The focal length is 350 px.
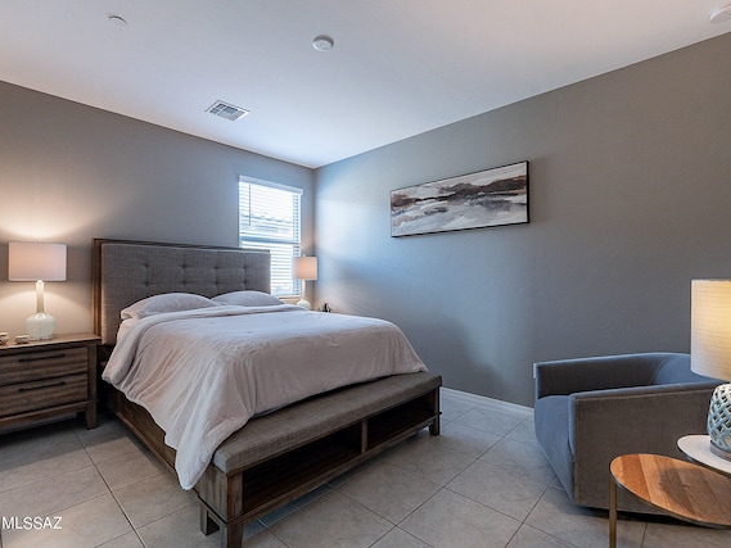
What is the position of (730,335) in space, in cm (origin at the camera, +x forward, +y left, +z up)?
(119, -121, -20)

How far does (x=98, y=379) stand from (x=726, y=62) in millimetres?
4945

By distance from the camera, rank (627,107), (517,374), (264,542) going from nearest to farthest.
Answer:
(264,542)
(627,107)
(517,374)

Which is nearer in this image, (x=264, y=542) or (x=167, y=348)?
(x=264, y=542)

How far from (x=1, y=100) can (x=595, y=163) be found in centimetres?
448

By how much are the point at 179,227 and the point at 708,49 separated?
4386 millimetres

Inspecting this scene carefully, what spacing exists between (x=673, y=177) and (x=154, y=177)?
424cm

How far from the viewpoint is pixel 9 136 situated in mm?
2662

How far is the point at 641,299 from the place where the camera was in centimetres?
246

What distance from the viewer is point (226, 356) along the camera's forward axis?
5.70 feet

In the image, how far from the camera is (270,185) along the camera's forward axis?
171 inches

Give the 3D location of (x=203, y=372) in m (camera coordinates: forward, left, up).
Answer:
(1.77, 0.82, -0.50)

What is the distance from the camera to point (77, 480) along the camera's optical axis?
1.98 metres

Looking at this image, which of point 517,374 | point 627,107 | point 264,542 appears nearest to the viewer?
point 264,542

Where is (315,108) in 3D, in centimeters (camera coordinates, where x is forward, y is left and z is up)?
(311, 45, 146)

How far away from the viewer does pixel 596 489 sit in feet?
5.54

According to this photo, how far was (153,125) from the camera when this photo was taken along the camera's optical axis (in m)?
3.41

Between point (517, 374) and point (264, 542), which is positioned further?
point (517, 374)

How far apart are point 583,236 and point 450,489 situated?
2.04 m

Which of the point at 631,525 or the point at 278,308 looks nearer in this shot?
the point at 631,525

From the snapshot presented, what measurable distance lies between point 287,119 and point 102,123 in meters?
1.61

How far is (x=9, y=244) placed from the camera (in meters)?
2.48

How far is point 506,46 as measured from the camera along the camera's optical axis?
2.31m
